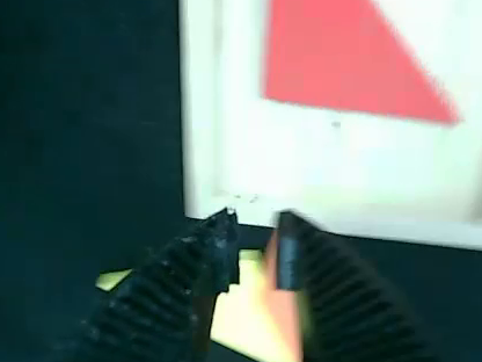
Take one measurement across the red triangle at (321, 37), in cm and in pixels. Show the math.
Real size: about 4.4 cm
Edge pixels: (264, 79), (372, 1)
Size in the image = sqrt((372 - 264)^2 + (79 - 1)^2) = 133 px
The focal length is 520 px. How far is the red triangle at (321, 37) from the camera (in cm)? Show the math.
Distance = focal length * real size / size in the image = 520 * 4.4 / 133 = 17.2 cm
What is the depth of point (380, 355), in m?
0.088
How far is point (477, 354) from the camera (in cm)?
25.1
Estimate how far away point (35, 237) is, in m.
0.220
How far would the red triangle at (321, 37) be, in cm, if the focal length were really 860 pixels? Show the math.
Distance = focal length * real size / size in the image = 860 * 4.4 / 133 = 28.5 cm
